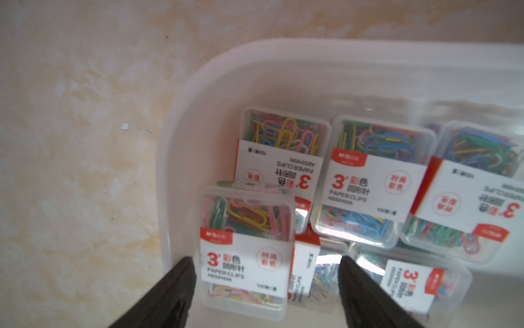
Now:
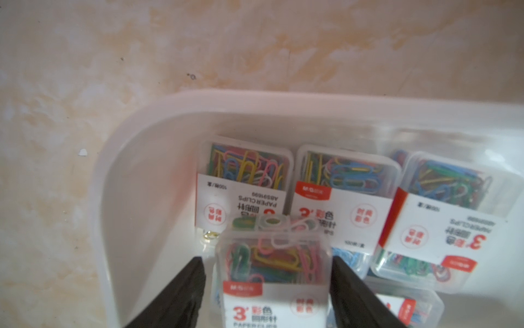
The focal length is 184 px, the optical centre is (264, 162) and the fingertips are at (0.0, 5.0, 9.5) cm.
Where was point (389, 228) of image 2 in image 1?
[422, 195]
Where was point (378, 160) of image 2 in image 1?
[414, 128]
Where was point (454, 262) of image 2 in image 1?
[486, 231]
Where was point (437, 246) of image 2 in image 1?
[470, 214]
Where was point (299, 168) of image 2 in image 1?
[336, 135]
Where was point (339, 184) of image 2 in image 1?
[373, 153]
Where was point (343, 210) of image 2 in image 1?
[377, 176]
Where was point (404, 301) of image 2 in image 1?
[432, 270]
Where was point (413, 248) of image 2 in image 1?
[445, 216]
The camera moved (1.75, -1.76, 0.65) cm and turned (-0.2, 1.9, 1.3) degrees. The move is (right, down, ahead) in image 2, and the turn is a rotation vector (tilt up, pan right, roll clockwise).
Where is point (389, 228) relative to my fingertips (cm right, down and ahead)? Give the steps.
Match in image 1: (422, 195)
Lens distortion: small
With the camera's turn undone = (422, 195) rotated by (0.2, -1.9, -1.3) degrees = (412, 190)
Shift in y = 190 − 228 = -38 px
Pixels from centre = 190 − 162 = 28 px
Depth = (focal length × move down − pixels from centre × move ahead) / shift = (184 × (-1.76) − 28 × 0.65) / (-38) = (-323.84 − 18.2) / (-38) = -342.04 / (-38) = 9.0 cm
Right of the camera ≈ 6.1 cm
Down from the camera ≈ 3.0 cm
From the fingertips = (right, down, depth) − fingertips = (6.1, 3.0, 9.0) − (0.0, 5.0, 9.5) = (6.1, -2.0, -0.5) cm
Would the fingertips close on that exact spot? no
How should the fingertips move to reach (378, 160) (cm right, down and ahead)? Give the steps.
Match in image 1: (414, 128)
Lens distortion: small
With the camera's turn undone = (414, 128) rotated by (0.2, -1.9, -1.3) degrees = (403, 125)
Shift in y = 125 − 160 = -35 px
Pixels from centre = 125 − 162 = -37 px
Depth = (focal length × move down − pixels from centre × move ahead) / shift = (184 × (-1.76) − (-37) × 0.65) / (-35) = (-323.84 − (-24.05)) / (-35) = -299.79 / (-35) = 8.6 cm
Right of the camera = (x − centre x) × depth / focal length = (378 − 264) × 8.6 / 184 = 5.3 cm
Down from the camera = (y − centre y) × depth / focal length = (160 − 162) × 8.6 / 184 = -0.1 cm
From the fingertips = (right, down, depth) − fingertips = (5.3, -0.1, 8.6) − (0.0, 5.0, 9.5) = (5.3, -5.1, -0.9) cm
Would the fingertips close on that exact spot? no
